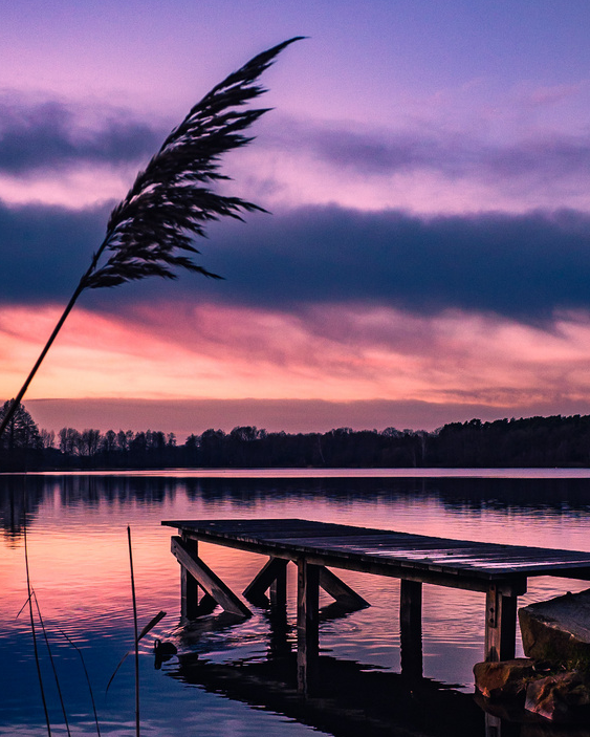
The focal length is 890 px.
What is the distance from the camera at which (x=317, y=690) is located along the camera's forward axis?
1286cm

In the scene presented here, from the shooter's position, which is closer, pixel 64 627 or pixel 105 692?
pixel 105 692

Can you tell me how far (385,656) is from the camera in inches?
590

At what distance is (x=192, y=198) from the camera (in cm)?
265

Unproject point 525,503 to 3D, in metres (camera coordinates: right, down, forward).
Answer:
(15.02, 8.80, 57.25)

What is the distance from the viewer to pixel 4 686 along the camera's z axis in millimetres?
13485

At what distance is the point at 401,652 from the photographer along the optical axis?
49.6 ft

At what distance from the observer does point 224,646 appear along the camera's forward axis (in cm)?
1611

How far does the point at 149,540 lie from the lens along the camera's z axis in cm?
3394

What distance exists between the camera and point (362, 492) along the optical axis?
250 ft

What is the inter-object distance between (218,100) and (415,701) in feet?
36.2

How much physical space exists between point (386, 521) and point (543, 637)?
2809 centimetres

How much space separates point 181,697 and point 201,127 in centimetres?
1131

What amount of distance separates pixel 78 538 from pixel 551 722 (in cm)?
2752

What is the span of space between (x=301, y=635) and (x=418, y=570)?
3043 mm

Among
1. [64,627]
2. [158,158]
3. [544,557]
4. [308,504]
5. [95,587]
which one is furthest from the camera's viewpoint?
[308,504]

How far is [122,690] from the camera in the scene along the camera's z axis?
13.1 meters

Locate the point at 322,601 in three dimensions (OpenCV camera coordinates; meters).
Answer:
(0.69, 5.85, 22.27)

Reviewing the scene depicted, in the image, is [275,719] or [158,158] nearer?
[158,158]

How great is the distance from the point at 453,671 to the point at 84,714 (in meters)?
5.60

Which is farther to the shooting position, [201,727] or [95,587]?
[95,587]

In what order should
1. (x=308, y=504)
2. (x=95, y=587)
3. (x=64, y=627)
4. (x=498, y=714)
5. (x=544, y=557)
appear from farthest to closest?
(x=308, y=504)
(x=95, y=587)
(x=64, y=627)
(x=544, y=557)
(x=498, y=714)

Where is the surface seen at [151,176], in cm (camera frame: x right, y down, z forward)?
(-41, -55, 256)
